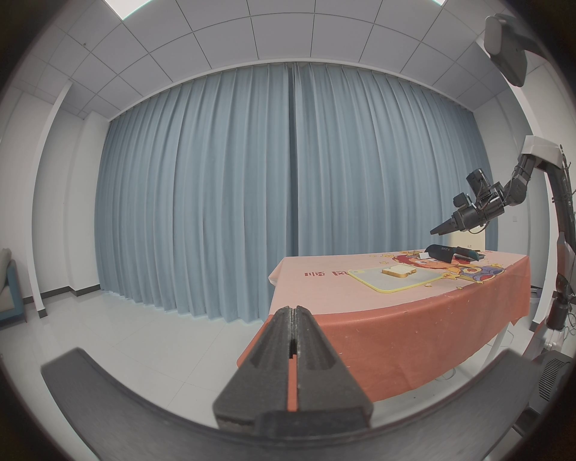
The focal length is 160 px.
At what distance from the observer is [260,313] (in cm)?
129.8

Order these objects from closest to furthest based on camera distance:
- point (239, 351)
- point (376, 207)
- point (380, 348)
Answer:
point (380, 348)
point (239, 351)
point (376, 207)

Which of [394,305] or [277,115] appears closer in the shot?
[394,305]

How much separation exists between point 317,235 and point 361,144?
2.961 feet

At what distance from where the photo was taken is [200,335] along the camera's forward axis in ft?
3.38

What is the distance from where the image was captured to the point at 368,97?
1168mm

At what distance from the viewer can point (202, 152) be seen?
1.25 m

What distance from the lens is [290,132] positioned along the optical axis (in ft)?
4.08

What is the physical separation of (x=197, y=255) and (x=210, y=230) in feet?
0.84

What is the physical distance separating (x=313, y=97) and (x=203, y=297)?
2188 mm

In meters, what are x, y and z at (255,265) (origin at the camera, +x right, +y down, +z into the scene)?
(-0.269, 0.291, 1.286)

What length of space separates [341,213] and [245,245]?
2.764ft

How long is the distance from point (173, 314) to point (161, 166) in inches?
59.78

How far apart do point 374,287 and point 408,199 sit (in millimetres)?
1313

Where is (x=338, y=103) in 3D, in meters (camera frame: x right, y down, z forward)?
(0.489, -1.222, 1.203)

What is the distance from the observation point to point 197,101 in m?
1.23

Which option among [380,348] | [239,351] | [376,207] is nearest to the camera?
[380,348]

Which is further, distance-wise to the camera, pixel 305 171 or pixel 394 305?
pixel 305 171

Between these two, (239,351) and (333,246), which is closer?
(239,351)

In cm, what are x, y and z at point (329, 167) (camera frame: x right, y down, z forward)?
(35.6, -53.3, 124.2)

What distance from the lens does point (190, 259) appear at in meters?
1.27

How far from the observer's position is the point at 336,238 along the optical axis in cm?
127.6

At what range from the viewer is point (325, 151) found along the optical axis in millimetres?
1225
